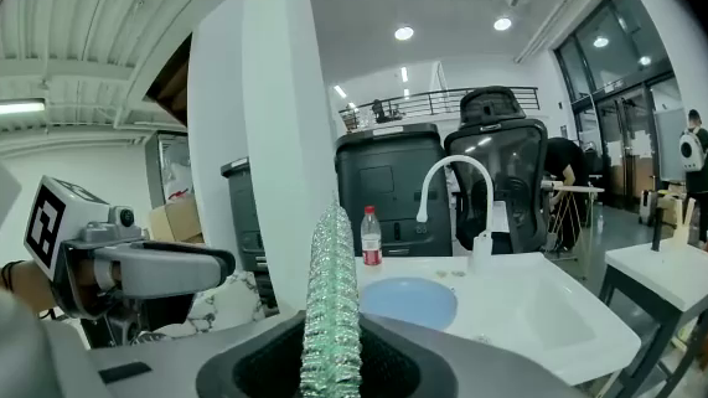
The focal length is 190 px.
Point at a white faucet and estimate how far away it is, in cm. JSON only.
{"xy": [482, 246], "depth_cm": 45.9}
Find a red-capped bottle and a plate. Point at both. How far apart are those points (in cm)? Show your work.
Red-capped bottle: at (371, 234), depth ≈ 58.8 cm
Plate: at (409, 303), depth ≈ 45.3 cm
Gap in the image plane ≈ 19.2 cm
Depth gap = 58.8 - 45.3 = 13.5 cm
Straight-line distance = sqrt(gap in the image plane^2 + depth gap^2) = sqrt(19.2^2 + 13.5^2) = 23.5 cm
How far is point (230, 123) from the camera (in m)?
1.246
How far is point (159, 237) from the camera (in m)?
1.110
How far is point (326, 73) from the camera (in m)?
4.970
